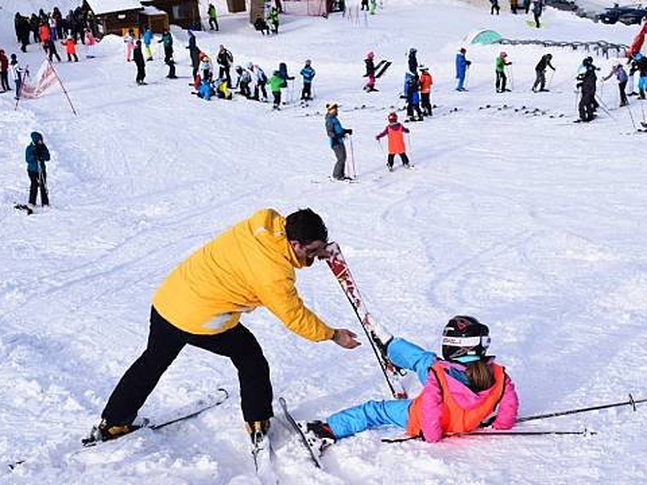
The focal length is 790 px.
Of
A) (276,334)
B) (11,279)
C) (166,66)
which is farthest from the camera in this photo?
(166,66)

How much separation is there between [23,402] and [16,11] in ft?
124

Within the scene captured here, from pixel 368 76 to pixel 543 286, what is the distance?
51.6ft

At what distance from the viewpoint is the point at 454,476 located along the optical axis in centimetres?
407

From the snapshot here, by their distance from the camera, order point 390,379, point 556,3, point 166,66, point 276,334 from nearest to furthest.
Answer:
point 390,379 < point 276,334 < point 166,66 < point 556,3

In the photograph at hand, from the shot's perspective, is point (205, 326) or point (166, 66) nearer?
point (205, 326)

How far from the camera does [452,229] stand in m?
10.1

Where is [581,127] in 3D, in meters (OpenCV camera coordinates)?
(5.26, -2.35, 16.07)

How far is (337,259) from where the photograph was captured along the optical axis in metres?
4.70

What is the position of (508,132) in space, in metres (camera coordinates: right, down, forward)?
(3.78, -2.24, 16.09)

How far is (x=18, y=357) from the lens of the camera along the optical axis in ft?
20.9

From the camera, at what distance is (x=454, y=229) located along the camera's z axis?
10.1 m

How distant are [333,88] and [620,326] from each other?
714 inches

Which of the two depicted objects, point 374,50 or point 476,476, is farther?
point 374,50

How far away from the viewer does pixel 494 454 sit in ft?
14.0

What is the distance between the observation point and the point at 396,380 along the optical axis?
5.14m

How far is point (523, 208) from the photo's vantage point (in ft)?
35.4

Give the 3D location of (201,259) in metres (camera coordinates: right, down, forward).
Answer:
(-0.66, 0.09, 4.26)

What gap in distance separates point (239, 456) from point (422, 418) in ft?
3.55

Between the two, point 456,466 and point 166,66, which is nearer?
point 456,466

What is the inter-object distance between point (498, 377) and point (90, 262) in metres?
6.57

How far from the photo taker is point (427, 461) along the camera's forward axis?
421 centimetres

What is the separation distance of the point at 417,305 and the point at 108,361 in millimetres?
2860
